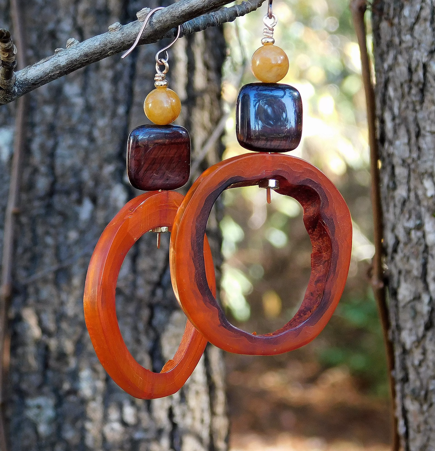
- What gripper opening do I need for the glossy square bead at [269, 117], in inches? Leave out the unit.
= 0.6
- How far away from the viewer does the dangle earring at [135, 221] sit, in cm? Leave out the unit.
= 15.6
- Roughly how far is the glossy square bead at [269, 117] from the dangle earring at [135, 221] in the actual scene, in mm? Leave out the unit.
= 36
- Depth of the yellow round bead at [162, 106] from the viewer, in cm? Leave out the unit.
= 15.5
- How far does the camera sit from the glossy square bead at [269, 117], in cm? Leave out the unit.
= 14.9
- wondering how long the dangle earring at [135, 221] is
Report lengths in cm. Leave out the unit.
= 8.3
